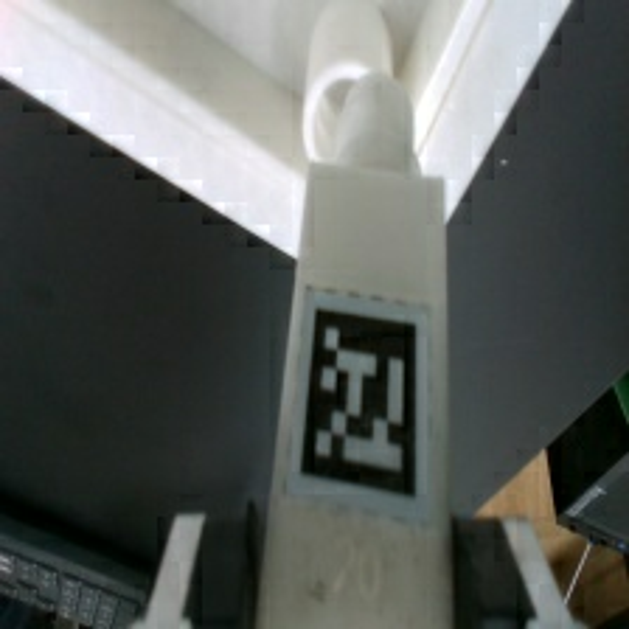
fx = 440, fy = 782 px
Q: I'd like to know the distance between the spot at column 526, row 161 and the spot at column 181, row 237. In centimeters, please. No need to be exact.
A: I get 16 centimetres.
Q: In this photo, does the spot at column 310, row 144 lie less than 33 centimetres from the point the shot was taken from?
A: Yes.
Q: For the spot at column 591, row 43 and the spot at column 4, row 461, which is farther from the camera?
A: The spot at column 4, row 461 is deeper.
